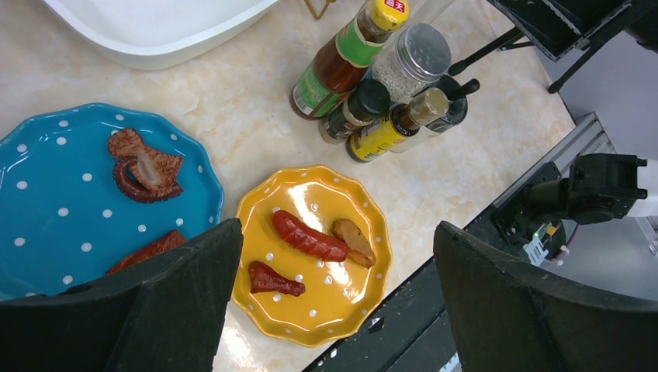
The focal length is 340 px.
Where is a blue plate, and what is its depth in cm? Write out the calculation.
Pixel: (74, 225)
Opposite edges: (60, 111), (117, 260)
Apparent span = sqrt((117 - 60)**2 + (260 - 111)**2) = 160 px
True span ~ 14.3 cm
Distance = focal length * true span / apparent span = 340 * 14.3 / 160 = 30.4 cm
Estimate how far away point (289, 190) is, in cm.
38.7
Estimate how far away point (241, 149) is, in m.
0.382
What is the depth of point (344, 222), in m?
0.391
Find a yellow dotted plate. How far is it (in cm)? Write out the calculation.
Pixel: (313, 318)
Opposite edges: (307, 345), (318, 166)
Apparent span = sqrt((318 - 307)**2 + (345 - 166)**2) = 179 px
True span ~ 19.7 cm
Distance = focal length * true span / apparent span = 340 * 19.7 / 179 = 37.4 cm
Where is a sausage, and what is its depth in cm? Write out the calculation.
Pixel: (320, 246)
Opposite edges: (272, 220), (344, 259)
Apparent span = sqrt((344 - 272)**2 + (259 - 220)**2) = 82 px
True span ~ 9.1 cm
Distance = focal length * true span / apparent span = 340 * 9.1 / 82 = 37.7 cm
